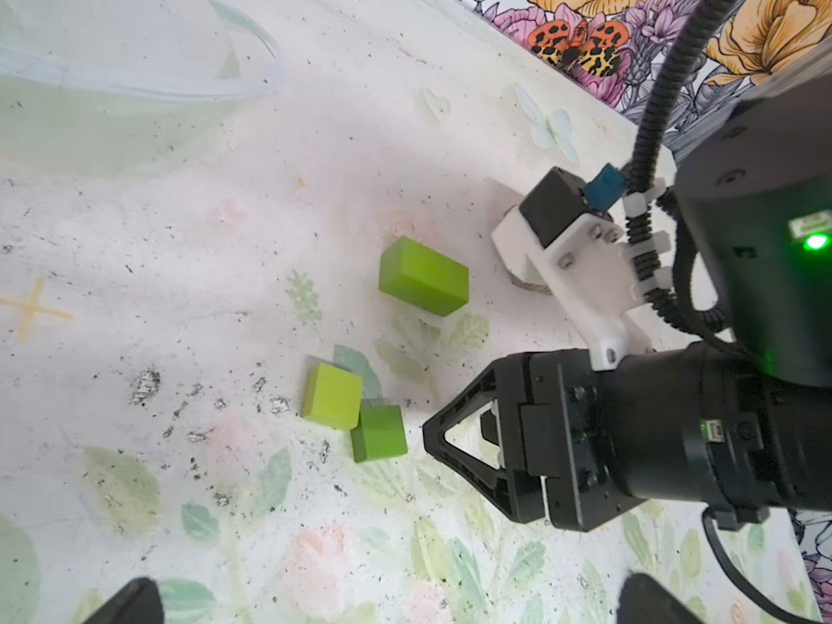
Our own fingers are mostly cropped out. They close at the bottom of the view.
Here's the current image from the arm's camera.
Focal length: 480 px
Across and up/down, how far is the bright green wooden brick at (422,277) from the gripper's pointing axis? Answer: right 2.3 centimeters / down 2.7 centimeters
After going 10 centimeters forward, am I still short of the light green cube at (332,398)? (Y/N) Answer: Y
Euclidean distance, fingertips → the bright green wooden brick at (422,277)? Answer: ~25.3 centimeters
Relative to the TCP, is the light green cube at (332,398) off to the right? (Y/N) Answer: N
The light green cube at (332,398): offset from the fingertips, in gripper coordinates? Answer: left 3.3 centimeters / down 6.7 centimeters / forward 17.1 centimeters
